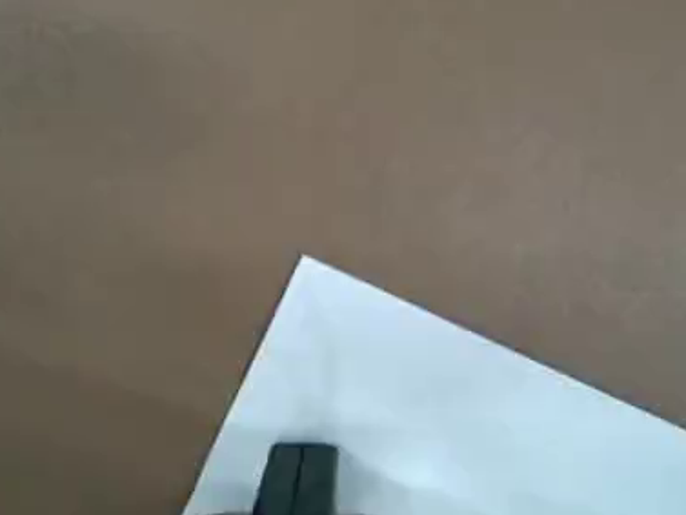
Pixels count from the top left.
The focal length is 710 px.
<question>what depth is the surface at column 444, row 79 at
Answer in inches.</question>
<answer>5.9 inches</answer>
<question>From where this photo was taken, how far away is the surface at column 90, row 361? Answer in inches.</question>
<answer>5.9 inches</answer>
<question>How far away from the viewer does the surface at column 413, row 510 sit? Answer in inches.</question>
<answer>6.3 inches</answer>
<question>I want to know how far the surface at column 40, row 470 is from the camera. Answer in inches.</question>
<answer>6.0 inches</answer>
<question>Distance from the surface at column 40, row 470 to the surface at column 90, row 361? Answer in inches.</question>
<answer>1.0 inches</answer>
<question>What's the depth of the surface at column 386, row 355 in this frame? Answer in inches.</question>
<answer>6.2 inches</answer>
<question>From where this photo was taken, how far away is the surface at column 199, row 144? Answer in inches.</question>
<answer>5.8 inches</answer>
